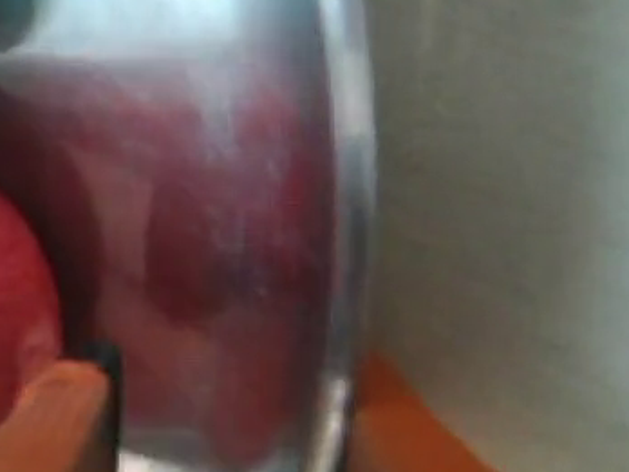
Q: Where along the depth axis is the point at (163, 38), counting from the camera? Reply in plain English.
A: The camera is separated from the point at (163, 38) by 11.2 centimetres.
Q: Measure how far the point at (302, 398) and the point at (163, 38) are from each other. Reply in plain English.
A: The distance from the point at (302, 398) to the point at (163, 38) is 4.8 centimetres.
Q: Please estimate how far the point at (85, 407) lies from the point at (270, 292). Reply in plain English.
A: The 3D distance between the point at (85, 407) and the point at (270, 292) comes to 2.9 centimetres.
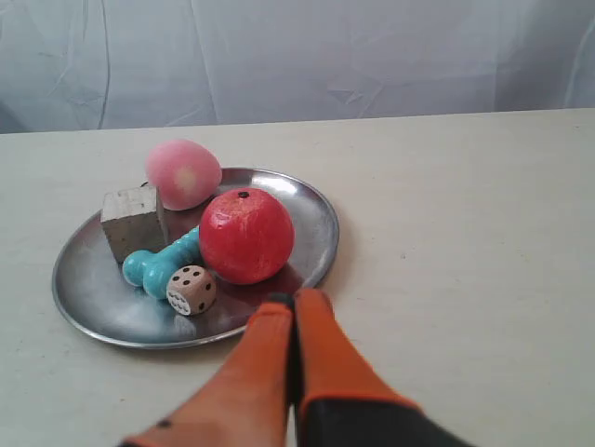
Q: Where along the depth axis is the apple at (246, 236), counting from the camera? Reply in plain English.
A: The camera is separated from the apple at (246, 236) by 35.4 centimetres.
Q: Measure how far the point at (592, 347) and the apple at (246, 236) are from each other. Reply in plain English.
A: The distance from the point at (592, 347) to the apple at (246, 236) is 25.7 centimetres.
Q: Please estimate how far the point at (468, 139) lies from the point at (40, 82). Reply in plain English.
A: The 3D distance between the point at (468, 139) and the point at (40, 82) comes to 75.3 centimetres.
